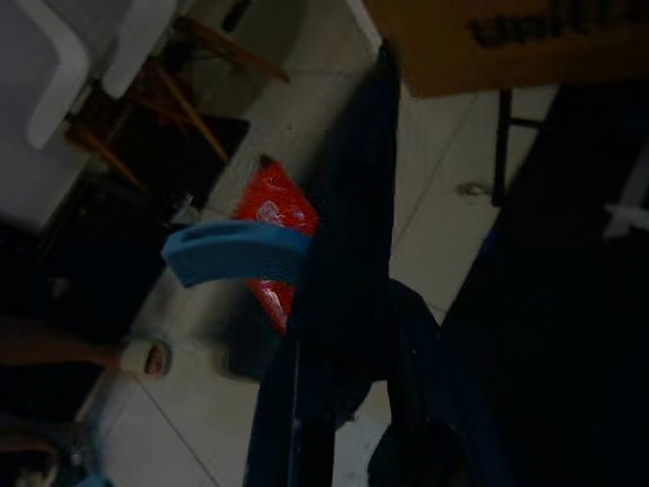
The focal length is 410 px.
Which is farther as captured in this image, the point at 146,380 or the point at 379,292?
the point at 146,380

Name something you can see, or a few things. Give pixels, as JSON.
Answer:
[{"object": "white chair", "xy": [92, 52]}, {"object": "red wrapper", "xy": [277, 197]}]

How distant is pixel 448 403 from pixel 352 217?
37 millimetres

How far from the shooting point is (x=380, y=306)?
82 mm

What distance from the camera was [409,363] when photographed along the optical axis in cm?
7.2

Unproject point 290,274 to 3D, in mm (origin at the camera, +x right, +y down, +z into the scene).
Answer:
(-9, 9, 105)

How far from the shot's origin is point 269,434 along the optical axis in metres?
0.07

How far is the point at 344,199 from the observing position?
0.08 meters

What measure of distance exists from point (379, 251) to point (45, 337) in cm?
109.3

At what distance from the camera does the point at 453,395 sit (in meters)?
0.07

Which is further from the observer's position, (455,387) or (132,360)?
(132,360)

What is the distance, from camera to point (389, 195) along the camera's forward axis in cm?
8.7

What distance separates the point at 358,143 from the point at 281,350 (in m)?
0.04

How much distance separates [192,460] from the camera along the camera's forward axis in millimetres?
894

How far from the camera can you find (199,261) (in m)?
0.11

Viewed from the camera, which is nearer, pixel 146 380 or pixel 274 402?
pixel 274 402

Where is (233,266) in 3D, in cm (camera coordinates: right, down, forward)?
(-2.4, 0.7, 10.9)

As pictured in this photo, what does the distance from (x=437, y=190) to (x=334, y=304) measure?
84.4cm
